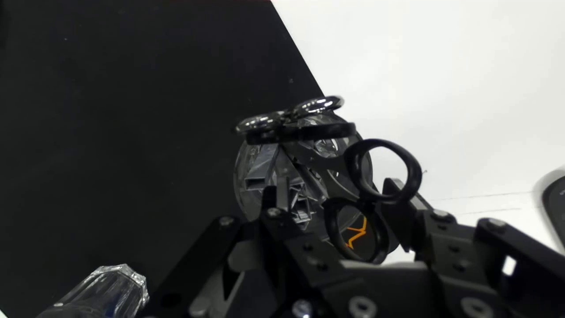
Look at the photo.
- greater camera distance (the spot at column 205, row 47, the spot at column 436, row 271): The spot at column 205, row 47.
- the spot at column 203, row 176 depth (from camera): 31 cm.
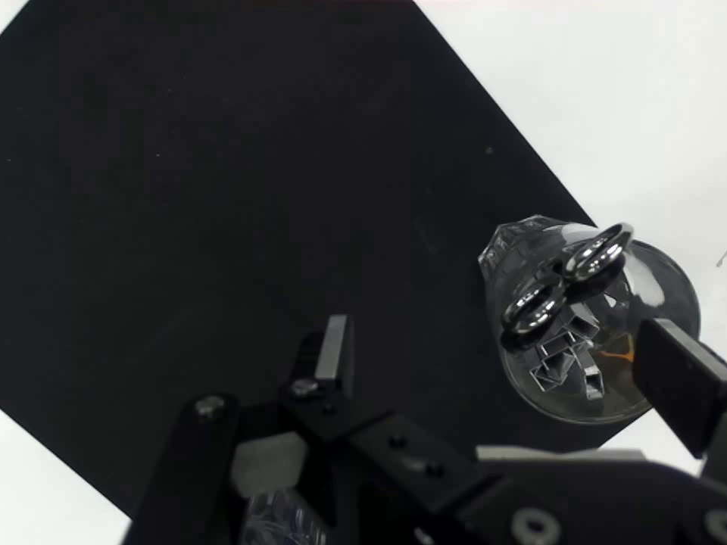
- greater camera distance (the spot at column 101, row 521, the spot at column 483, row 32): The spot at column 101, row 521.
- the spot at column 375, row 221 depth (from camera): 34 cm.
